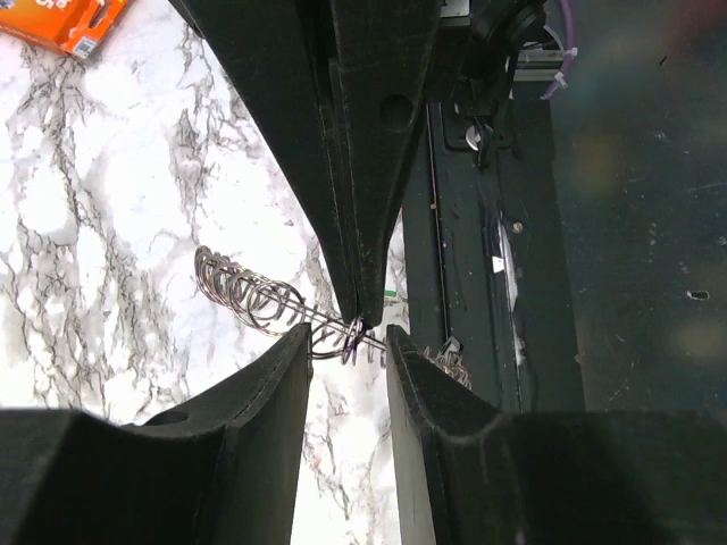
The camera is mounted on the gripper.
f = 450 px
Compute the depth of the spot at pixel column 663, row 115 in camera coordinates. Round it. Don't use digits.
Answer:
forty-seven centimetres
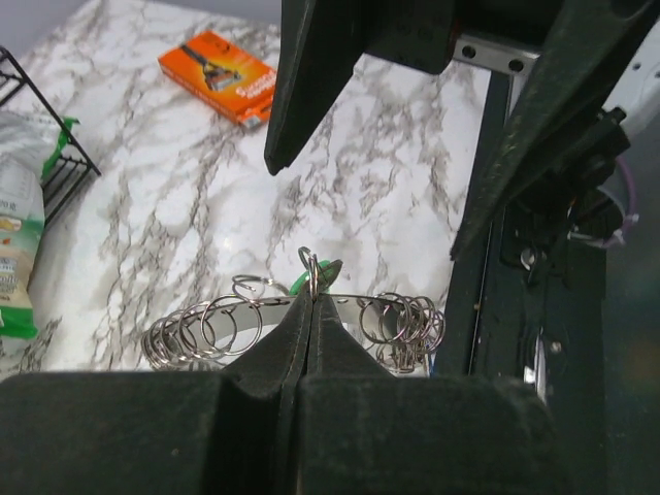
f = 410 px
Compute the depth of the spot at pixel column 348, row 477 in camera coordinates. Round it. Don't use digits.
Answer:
three centimetres
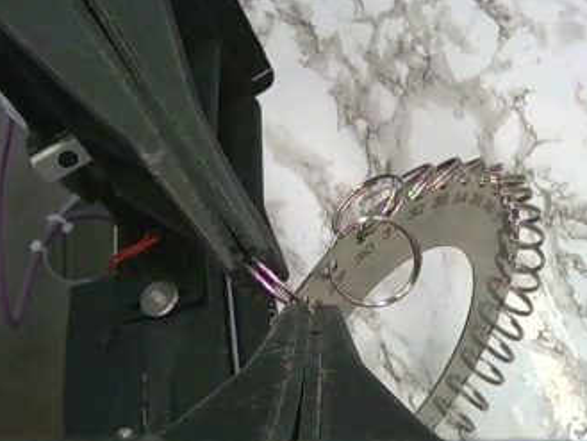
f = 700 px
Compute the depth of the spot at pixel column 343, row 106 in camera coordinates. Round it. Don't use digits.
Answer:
fifty-eight centimetres
